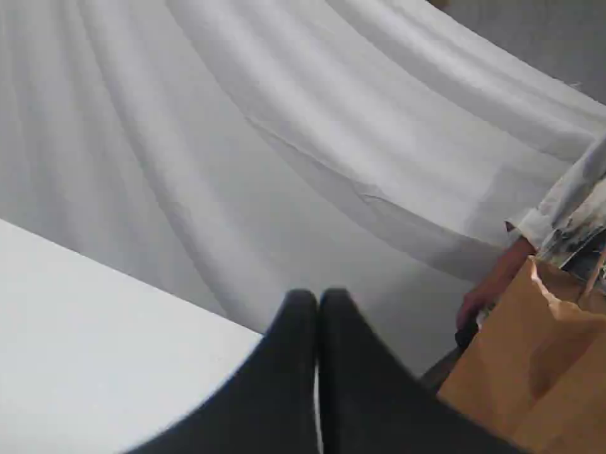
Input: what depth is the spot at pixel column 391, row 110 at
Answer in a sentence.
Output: Looking through the camera, the spot at pixel column 391, row 110 is about 1.053 m away.
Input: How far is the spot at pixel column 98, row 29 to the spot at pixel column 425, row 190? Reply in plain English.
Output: Straight-line distance, the spot at pixel column 98, row 29 to the spot at pixel column 425, row 190: 0.616 m.
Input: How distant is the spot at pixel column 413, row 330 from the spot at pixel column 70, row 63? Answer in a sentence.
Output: Measured in 3D, the distance from the spot at pixel column 70, row 63 to the spot at pixel column 413, row 330 is 0.730 m.
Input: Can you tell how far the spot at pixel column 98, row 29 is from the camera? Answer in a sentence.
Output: The depth of the spot at pixel column 98, row 29 is 0.902 m.
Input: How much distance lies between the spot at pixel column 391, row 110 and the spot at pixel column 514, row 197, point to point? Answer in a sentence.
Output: Measured in 3D, the distance from the spot at pixel column 391, row 110 to the spot at pixel column 514, row 197 is 0.272 m.
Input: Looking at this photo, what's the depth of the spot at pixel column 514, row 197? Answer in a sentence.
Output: In camera coordinates, the spot at pixel column 514, row 197 has a depth of 0.979 m.
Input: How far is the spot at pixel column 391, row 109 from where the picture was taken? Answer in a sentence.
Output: In this image, the depth of the spot at pixel column 391, row 109 is roughly 1.053 m.
